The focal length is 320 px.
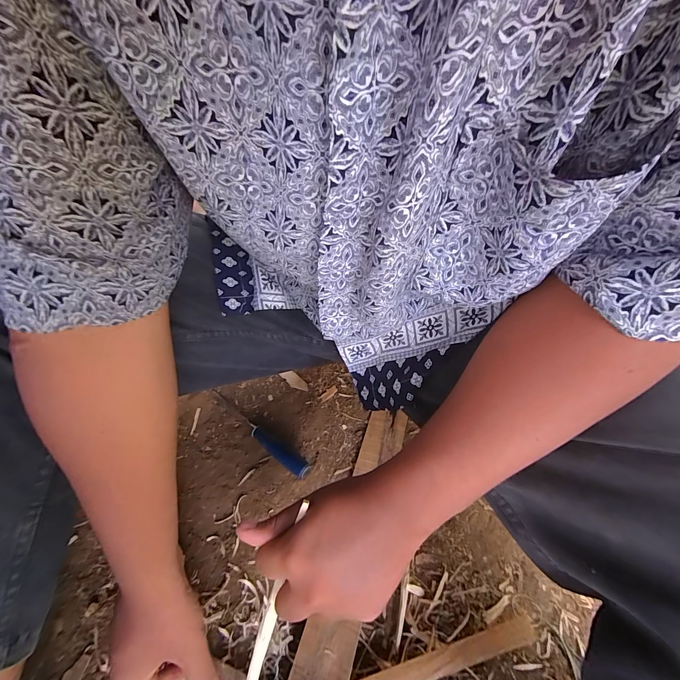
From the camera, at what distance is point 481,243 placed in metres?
0.189

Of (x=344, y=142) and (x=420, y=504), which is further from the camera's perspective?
(x=420, y=504)

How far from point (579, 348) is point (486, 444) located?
0.259ft

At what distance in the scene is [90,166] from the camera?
6.58 inches

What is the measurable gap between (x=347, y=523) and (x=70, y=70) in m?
0.301

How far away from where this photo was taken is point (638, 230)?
15.7 cm

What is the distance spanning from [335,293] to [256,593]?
1.218 feet

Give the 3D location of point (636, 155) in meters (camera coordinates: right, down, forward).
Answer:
(0.131, -0.082, 0.141)

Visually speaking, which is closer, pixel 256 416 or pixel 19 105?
pixel 19 105

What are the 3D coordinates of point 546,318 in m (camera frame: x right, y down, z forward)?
(0.132, -0.014, 0.203)

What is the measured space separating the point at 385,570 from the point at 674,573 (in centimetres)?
16.2

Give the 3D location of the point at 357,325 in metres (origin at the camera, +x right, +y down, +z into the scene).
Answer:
(0.015, -0.012, 0.268)

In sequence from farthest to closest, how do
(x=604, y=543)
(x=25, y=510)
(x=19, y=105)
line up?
(x=25, y=510)
(x=604, y=543)
(x=19, y=105)

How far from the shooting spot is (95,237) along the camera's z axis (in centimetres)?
18.0

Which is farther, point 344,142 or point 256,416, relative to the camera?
point 256,416

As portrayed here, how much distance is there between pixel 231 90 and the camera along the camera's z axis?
15.4 cm

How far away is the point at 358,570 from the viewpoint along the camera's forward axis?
0.749 feet

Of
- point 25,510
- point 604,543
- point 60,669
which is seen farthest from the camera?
point 60,669

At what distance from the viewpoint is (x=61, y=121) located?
153 millimetres

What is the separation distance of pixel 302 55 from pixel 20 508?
387mm

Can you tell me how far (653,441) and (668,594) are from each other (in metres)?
0.078

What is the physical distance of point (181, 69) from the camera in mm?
149

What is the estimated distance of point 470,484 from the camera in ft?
0.703
